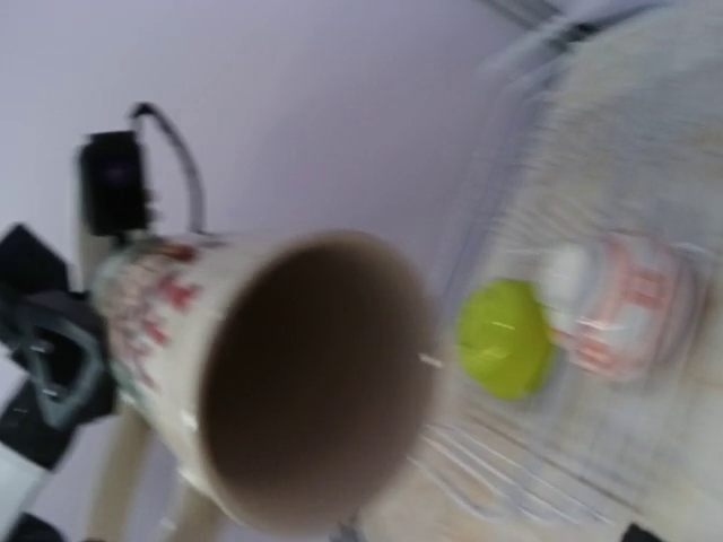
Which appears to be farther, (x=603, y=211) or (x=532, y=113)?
(x=532, y=113)

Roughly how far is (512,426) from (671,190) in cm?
25.4

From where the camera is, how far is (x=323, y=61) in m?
0.677

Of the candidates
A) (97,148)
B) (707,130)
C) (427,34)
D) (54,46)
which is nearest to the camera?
(97,148)

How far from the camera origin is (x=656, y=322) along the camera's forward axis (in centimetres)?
34.5

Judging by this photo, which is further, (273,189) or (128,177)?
(273,189)

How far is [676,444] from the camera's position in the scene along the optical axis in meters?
0.338

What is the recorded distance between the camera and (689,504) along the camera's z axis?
1.010ft

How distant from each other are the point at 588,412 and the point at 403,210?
1.204ft

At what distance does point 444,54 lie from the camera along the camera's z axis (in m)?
0.711

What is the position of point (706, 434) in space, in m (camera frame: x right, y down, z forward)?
(0.219, 0.101, 0.319)

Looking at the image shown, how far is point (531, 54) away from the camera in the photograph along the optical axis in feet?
2.430

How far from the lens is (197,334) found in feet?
0.460

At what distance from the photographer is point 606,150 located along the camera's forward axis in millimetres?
552

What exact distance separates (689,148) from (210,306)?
0.441 m

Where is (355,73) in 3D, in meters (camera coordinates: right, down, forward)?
(-0.001, -0.243, 0.688)

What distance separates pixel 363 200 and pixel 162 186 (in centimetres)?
24.2

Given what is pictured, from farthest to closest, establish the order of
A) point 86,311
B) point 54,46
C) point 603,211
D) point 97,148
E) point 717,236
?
1. point 54,46
2. point 603,211
3. point 717,236
4. point 97,148
5. point 86,311

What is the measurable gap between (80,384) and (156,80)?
0.498m

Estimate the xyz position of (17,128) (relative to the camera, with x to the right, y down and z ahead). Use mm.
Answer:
(-393, -166, 601)

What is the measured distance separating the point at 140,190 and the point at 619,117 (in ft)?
1.559

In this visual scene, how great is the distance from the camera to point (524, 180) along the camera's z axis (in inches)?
27.62

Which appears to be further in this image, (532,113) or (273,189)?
(532,113)
